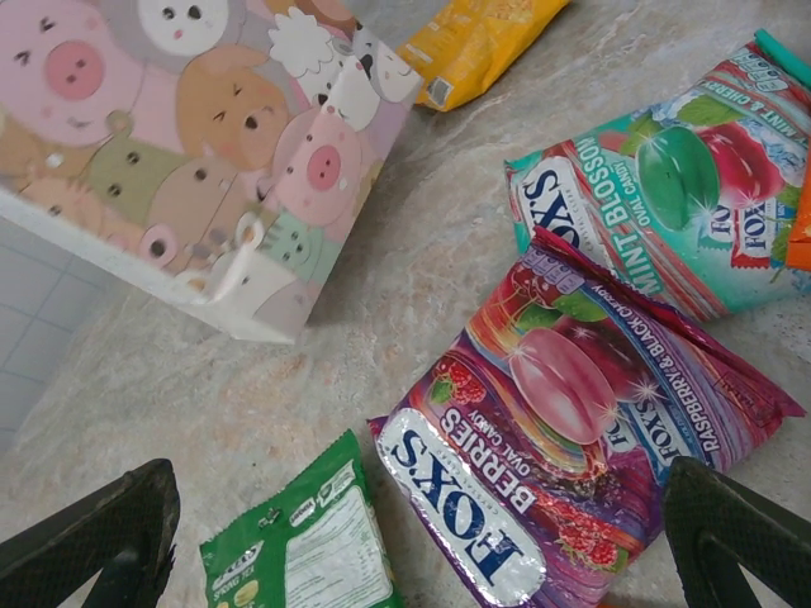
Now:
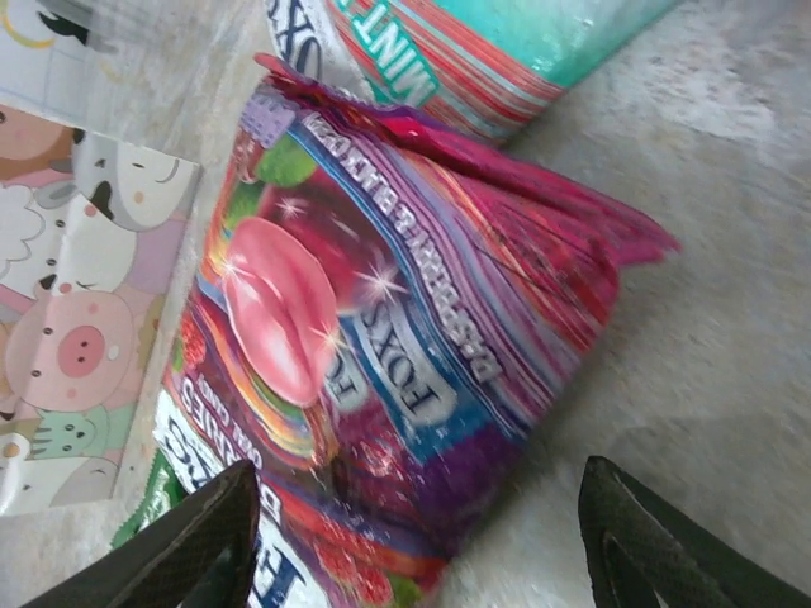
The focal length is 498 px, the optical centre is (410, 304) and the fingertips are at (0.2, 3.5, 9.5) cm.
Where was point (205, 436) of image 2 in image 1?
[459, 449]
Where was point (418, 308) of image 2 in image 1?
[675, 408]
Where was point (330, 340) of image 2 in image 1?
[610, 412]
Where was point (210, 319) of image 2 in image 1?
[495, 379]
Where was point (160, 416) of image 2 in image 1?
[394, 428]
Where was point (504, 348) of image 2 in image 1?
[723, 438]
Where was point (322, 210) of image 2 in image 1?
[606, 341]
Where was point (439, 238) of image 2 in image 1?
[688, 378]
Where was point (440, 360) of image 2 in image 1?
[687, 437]
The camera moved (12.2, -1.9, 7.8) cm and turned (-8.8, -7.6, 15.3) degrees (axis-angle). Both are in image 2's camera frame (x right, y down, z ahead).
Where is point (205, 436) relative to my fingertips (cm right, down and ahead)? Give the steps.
Match in image 1: (459, 449)
Lens distortion: small
Without the rotation = (459, 449) rotated by (8.8, 7.6, -15.3) degrees = (551, 346)
Shift in x = 551 - 205 = 346 px
Pixels from centre = 551 - 410 = 141 px
Depth = (focal length · move right - pixels from centre · move ahead) / shift = (498 · 12.2 - 141 · 7.8) / 346 = (6075.6 - 1099.8) / 346 = 4975.8 / 346 = 14.4 cm
Right of the camera = (x - centre x) · depth / focal length = (205 - 410) · 14.4 / 498 = -5.9 cm
Down from the camera = (y - centre y) · depth / focal length = (436 - 304) · 14.4 / 498 = 3.8 cm
Offset = (right, down, depth) - fingertips = (-5.9, 3.8, 14.4) - (0.2, 3.5, 9.5) = (-6.1, 0.3, 4.9) cm
Would closing now pinch that exact spot? no
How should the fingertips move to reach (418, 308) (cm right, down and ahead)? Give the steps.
Match in image 1: (675, 408)
Lens distortion: small
Without the rotation = (675, 408) rotated by (8.8, 7.6, -15.3) degrees = (773, 249)
Shift in x = 773 - 418 = 355 px
Pixels from centre = 773 - 410 = 363 px
Depth = (focal length · move right - pixels from centre · move ahead) / shift = (498 · 12.2 - 363 · 7.8) / 355 = (6075.6 - 2831.4) / 355 = 3244.2 / 355 = 9.1 cm
Right of the camera = (x - centre x) · depth / focal length = (418 - 410) · 9.1 / 498 = 0.1 cm
Down from the camera = (y - centre y) · depth / focal length = (308 - 304) · 9.1 / 498 = 0.1 cm
Offset = (right, down, depth) - fingertips = (0.1, 0.1, 9.1) - (0.2, 3.5, 9.5) = (-0.1, -3.4, -0.4) cm
Would closing now pinch that exact spot? no
